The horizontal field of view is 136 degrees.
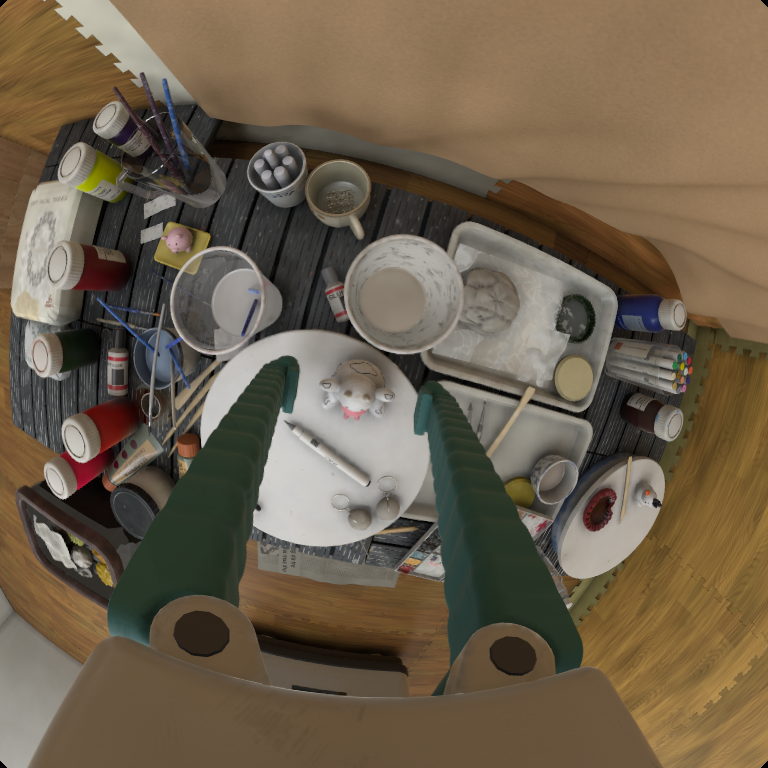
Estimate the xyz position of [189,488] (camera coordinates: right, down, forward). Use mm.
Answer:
(-55, 30, 78)

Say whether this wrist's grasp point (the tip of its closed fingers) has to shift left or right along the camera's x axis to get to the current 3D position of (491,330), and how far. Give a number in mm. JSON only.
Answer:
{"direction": "right", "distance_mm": 161}

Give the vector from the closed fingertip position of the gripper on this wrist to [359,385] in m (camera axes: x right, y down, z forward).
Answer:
(0.002, -0.008, -0.003)

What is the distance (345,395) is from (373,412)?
7.4cm

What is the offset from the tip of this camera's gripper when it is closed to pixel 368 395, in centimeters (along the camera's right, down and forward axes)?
(1.1, 0.1, -0.4)

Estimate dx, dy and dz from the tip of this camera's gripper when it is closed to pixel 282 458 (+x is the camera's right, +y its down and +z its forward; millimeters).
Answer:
(-99, 82, 75)

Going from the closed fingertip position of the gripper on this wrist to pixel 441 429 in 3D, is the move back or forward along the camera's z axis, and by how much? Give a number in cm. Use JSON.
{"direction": "back", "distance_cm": 10.2}

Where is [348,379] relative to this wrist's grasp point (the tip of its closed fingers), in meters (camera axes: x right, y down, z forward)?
(-0.009, -0.014, 0.003)

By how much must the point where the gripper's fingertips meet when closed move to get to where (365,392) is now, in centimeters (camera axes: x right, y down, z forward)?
(0.8, -0.2, -0.2)

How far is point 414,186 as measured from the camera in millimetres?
509

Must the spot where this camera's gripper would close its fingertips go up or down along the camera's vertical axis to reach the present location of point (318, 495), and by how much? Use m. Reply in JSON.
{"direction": "down", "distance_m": 0.132}

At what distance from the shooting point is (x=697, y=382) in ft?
1.922

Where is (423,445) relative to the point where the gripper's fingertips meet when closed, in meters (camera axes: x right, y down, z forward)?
(0.073, 0.065, 0.084)

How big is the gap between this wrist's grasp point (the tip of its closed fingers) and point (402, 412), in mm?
90

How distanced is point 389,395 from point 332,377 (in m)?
0.065

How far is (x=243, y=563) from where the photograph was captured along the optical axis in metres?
0.084

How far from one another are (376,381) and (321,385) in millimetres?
56

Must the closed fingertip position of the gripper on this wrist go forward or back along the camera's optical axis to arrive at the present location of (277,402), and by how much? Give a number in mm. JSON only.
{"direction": "back", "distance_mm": 103}

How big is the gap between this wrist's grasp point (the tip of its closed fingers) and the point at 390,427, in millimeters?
92

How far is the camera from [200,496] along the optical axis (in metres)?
0.076
